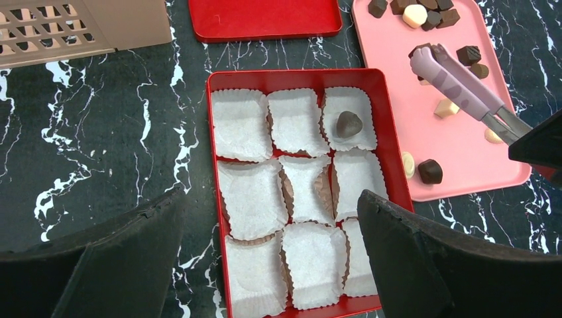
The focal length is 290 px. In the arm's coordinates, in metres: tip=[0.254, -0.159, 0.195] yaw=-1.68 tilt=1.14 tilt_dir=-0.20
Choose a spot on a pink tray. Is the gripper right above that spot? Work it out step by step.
Pink tray: at (447, 140)
Going straight down, the gripper lands at: (241, 217)
Error right in the picture ≈ 0.280 m
Error up in the picture ≈ 0.108 m
Picture right, in the arm's axes = (cos(yaw), sin(yaw)) = (cos(-1.68), sin(-1.68)) = (-0.109, -0.994)
Picture up, in the arm's axes = (-sin(yaw), cos(yaw)) = (0.994, -0.109)
Move = error right × picture right + error up × picture up = 0.280 × (-0.109, -0.994) + 0.108 × (0.994, -0.109) = (0.077, -0.290) m
Goal = tip + move = (0.254, -0.159) + (0.077, -0.290) = (0.331, -0.449) m
Length of the move = √(0.077² + (-0.290)²) = 0.300 m
Lined up (within 0.02 m)? 0.300 ≥ 0.02, so no
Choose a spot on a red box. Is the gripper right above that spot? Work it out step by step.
Red box: at (366, 79)
Going straight down, the gripper lands at: (241, 217)
Error right in the picture ≈ 0.139 m
Error up in the picture ≈ 0.161 m
Picture right, in the arm's axes = (cos(yaw), sin(yaw)) = (cos(-1.68), sin(-1.68)) = (-0.109, -0.994)
Picture up, in the arm's axes = (-sin(yaw), cos(yaw)) = (0.994, -0.109)
Move = error right × picture right + error up × picture up = 0.139 × (-0.109, -0.994) + 0.161 × (0.994, -0.109) = (0.145, -0.156) m
Goal = tip + move = (0.254, -0.159) + (0.145, -0.156) = (0.399, -0.315) m
Length of the move = √(0.145² + (-0.156)²) = 0.213 m
Lined up (within 0.02 m)? 0.213 ≥ 0.02, so no
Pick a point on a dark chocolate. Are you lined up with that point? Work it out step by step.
Dark chocolate: at (350, 124)
Going straight down, the gripper lands at: (241, 217)
Error right in the picture ≈ 0.123 m
Error up in the picture ≈ 0.109 m
Picture right, in the arm's axes = (cos(yaw), sin(yaw)) = (cos(-1.68), sin(-1.68)) = (-0.109, -0.994)
Picture up, in the arm's axes = (-sin(yaw), cos(yaw)) = (0.994, -0.109)
Move = error right × picture right + error up × picture up = 0.123 × (-0.109, -0.994) + 0.109 × (0.994, -0.109) = (0.095, -0.134) m
Goal = tip + move = (0.254, -0.159) + (0.095, -0.134) = (0.349, -0.293) m
Length of the move = √(0.095² + (-0.134)²) = 0.164 m
Lined up (within 0.02 m)? 0.164 ≥ 0.02, so no
